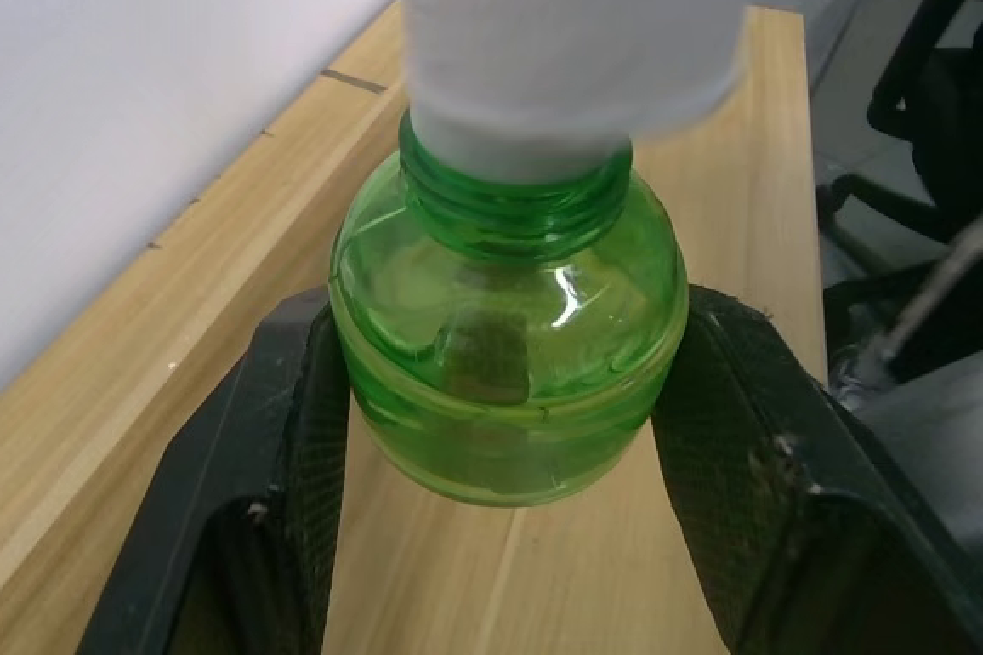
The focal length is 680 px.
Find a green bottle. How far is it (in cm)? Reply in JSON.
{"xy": [512, 315], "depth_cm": 6.8}
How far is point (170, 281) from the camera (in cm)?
29.8
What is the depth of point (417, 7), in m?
0.054
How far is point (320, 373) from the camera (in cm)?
7.3
